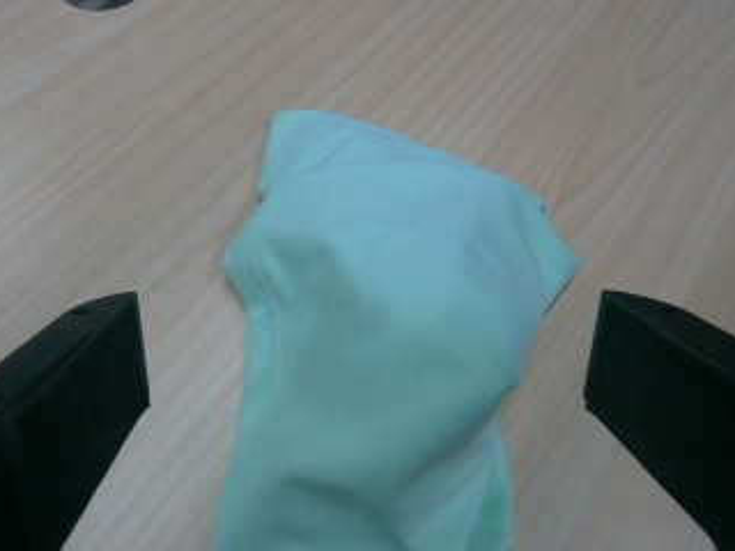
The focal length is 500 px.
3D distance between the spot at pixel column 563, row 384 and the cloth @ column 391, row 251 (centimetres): 9.5
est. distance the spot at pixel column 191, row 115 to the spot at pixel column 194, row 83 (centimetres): 2.0
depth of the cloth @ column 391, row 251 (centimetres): 14.6
